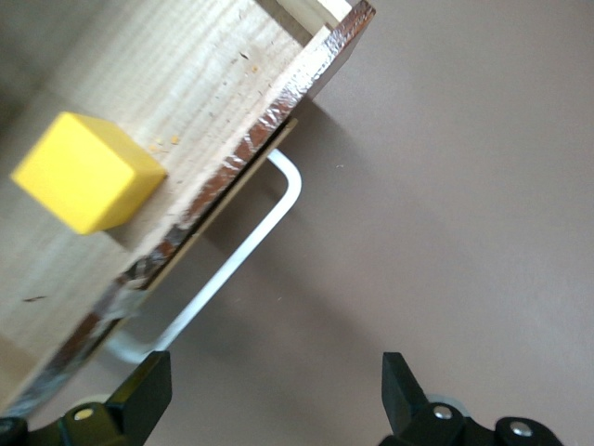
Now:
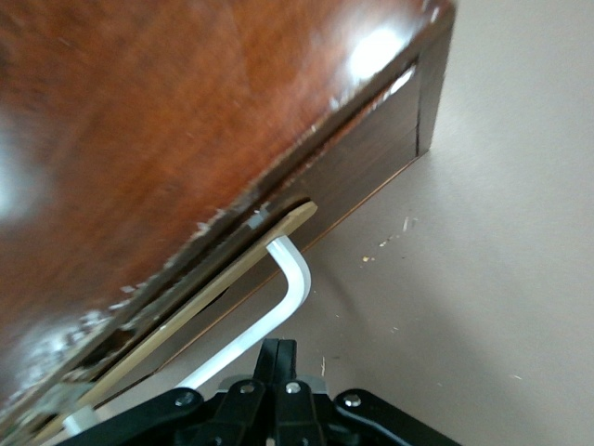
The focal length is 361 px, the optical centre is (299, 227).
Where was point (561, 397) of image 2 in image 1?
[369, 171]
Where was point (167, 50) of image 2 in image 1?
out of view
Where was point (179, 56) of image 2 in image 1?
out of view
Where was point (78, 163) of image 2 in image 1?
out of view
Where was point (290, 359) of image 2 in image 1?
on the gripper
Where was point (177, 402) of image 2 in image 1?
on the gripper
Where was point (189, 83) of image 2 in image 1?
out of view
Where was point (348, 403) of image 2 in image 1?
on the gripper
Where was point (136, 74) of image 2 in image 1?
out of view
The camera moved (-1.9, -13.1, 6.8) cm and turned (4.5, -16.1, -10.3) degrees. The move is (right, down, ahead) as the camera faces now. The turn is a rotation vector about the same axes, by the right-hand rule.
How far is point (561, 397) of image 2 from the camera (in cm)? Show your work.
Same point in image 1: (369, 171)
Lens distortion: small
With the camera's turn undone = (369, 171) rotated by (-4.5, 16.1, 10.3) degrees = (489, 220)
Parallax in y = 220 - 397 = -177 px
Pixels from centre = 220 - 227 = -7 px
Depth = (focal length * move down - pixels from centre * move ahead) / parallax = (361 * (-13.1) - (-7) * 6.8) / (-177) = (-4729.1 - (-47.6)) / (-177) = -4681.5 / (-177) = 26.4 cm
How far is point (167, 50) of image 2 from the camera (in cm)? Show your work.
Same point in image 1: out of view, so can't triangulate
Estimated depth: about 11.0 cm
